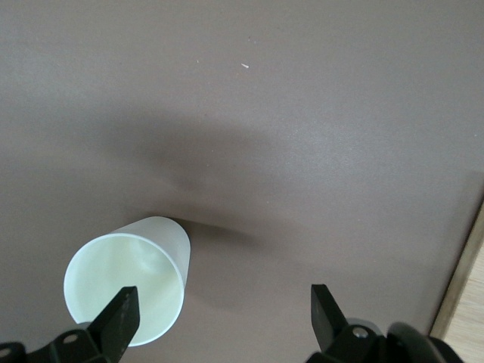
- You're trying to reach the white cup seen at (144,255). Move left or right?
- Left, I think.
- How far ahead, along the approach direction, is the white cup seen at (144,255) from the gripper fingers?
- 3.9 in more.
